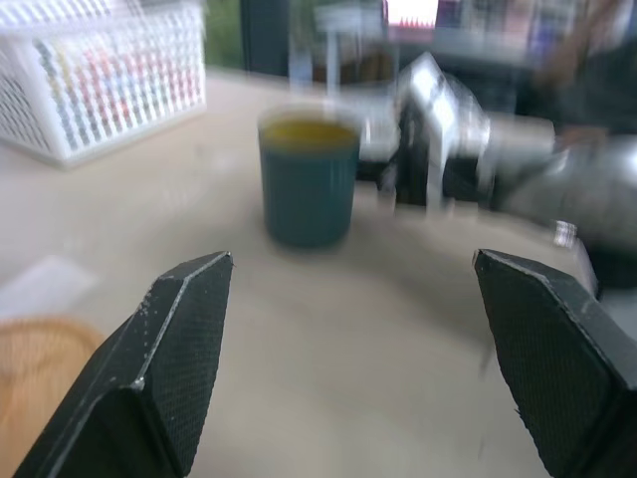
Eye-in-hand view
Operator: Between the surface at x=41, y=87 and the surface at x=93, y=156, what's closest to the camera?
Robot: In this photo, of the surface at x=41, y=87 and the surface at x=93, y=156, the one closer to the camera is the surface at x=41, y=87.
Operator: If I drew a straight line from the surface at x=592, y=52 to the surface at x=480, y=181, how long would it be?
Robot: Measured in 3D, the distance from the surface at x=592, y=52 to the surface at x=480, y=181 is 89.5 centimeters.
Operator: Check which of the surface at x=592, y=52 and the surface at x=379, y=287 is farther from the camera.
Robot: Of the surface at x=592, y=52 and the surface at x=379, y=287, the one sitting further away is the surface at x=592, y=52.
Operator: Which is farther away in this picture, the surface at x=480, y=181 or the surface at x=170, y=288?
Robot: Given the surface at x=480, y=181 and the surface at x=170, y=288, the farther one from the lens is the surface at x=480, y=181.
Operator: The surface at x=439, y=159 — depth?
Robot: The z-distance from the camera to the surface at x=439, y=159 is 28.2 centimeters.
